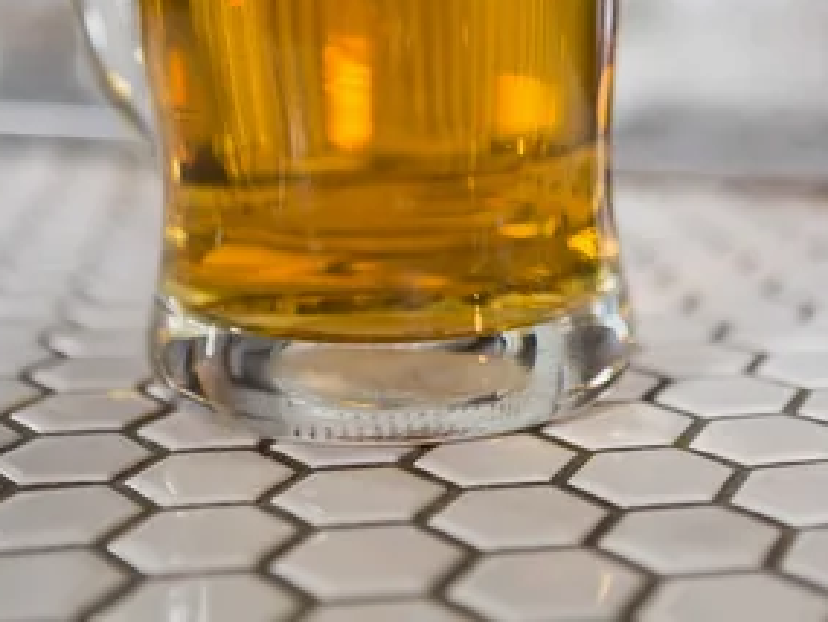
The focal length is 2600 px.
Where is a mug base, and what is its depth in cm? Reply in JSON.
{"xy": [390, 376], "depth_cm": 42.0}
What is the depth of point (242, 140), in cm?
44.2
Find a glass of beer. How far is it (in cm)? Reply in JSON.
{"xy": [364, 33], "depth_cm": 43.4}
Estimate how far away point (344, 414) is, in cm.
41.7
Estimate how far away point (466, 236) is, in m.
0.433
